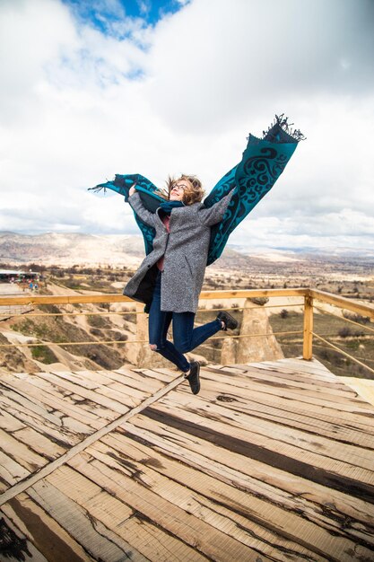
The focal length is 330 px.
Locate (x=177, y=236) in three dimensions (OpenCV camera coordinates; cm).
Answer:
(-7, -32, 238)

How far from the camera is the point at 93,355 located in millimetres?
18500

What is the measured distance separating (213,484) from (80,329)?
2280cm

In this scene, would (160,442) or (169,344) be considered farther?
(169,344)

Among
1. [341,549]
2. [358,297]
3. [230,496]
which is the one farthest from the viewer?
[358,297]

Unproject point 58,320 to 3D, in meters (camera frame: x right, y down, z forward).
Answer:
(-8.71, 2.65, 22.67)

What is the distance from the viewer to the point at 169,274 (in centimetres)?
236

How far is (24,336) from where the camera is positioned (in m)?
14.1

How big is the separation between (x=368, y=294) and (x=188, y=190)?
5269 centimetres

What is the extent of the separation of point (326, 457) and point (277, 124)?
2111mm

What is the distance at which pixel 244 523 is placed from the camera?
1.50 metres

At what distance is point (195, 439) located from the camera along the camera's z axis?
2.18 m

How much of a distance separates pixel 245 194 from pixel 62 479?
2.06m

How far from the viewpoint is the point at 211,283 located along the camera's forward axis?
61.0 m

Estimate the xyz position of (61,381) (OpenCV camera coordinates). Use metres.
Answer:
(-1.20, 0.96, 3.18)

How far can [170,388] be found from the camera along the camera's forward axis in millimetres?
3021

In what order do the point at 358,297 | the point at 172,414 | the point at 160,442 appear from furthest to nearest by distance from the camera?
1. the point at 358,297
2. the point at 172,414
3. the point at 160,442

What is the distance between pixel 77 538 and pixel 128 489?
339mm

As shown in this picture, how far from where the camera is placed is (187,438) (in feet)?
7.18

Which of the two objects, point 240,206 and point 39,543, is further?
point 240,206

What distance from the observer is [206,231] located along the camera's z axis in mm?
2408

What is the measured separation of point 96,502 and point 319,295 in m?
2.81

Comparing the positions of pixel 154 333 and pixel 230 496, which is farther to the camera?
pixel 154 333
